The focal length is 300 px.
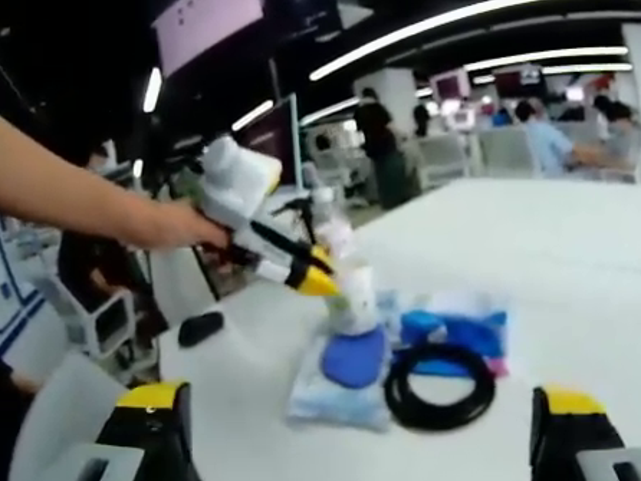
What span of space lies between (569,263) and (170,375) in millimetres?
664

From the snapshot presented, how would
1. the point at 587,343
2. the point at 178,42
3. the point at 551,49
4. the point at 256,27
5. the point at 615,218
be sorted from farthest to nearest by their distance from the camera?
the point at 551,49 → the point at 178,42 → the point at 256,27 → the point at 615,218 → the point at 587,343

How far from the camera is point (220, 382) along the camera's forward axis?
370 millimetres

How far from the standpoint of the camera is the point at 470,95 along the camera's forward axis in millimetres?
2873

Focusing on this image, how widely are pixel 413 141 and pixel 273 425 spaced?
2919 millimetres

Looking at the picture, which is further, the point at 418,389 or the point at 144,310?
the point at 144,310

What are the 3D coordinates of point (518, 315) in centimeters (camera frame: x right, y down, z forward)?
(24.5, 9.3, 31.5)

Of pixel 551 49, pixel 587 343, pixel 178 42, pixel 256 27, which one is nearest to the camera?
pixel 587 343

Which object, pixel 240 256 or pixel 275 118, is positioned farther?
pixel 275 118

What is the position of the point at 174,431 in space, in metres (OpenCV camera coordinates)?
(-0.045, 0.055, 0.069)

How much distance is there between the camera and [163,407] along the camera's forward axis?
8.0 centimetres

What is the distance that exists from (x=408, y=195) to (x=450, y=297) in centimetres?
324.4

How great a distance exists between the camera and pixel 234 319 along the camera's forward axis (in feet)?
1.773

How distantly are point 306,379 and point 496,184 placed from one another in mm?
942

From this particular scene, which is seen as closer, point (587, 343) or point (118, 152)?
point (587, 343)

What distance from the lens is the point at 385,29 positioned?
3.484m

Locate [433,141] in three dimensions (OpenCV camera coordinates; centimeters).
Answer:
(106.4, -97.2, 269.0)

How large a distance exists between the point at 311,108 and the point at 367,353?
18.306 feet

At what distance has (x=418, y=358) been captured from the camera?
0.290m

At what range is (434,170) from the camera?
2.782 metres

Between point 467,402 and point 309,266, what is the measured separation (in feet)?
0.689

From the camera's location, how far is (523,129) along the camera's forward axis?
1579 millimetres

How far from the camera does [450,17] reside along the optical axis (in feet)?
9.563
